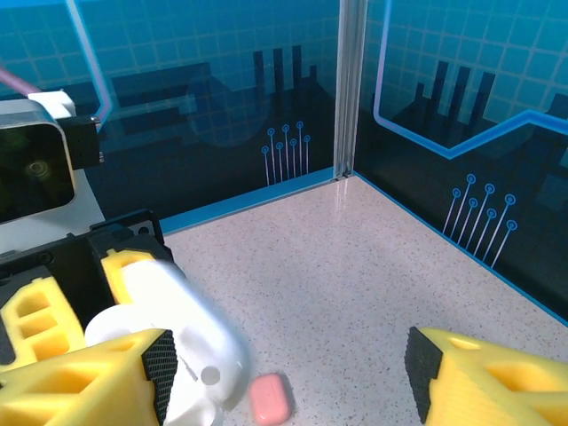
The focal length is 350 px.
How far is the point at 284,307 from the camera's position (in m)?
0.549

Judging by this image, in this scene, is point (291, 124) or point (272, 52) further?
point (291, 124)

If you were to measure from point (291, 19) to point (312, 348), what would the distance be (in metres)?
0.602

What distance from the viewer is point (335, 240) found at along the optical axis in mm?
675

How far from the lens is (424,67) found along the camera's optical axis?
0.621 meters

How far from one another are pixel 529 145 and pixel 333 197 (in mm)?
387

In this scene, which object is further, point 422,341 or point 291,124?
point 291,124

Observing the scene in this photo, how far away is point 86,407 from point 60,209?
139mm

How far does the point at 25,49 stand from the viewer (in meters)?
0.516

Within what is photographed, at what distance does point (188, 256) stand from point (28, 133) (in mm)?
543

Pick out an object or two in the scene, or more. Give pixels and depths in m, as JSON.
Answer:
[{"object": "pink case", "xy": [272, 399], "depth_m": 0.414}, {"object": "post", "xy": [351, 89], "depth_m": 0.793}]

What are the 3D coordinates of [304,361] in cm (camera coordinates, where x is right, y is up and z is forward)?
(2.7, -19.8, 47.4)

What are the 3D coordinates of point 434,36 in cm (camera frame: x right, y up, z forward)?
(25.3, 30.5, 58.4)

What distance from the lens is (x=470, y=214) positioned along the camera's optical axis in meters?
0.625

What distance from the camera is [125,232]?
0.554ft

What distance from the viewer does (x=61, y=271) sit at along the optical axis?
16.0cm

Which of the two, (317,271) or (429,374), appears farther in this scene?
(317,271)

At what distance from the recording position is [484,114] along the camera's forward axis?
54.7 cm
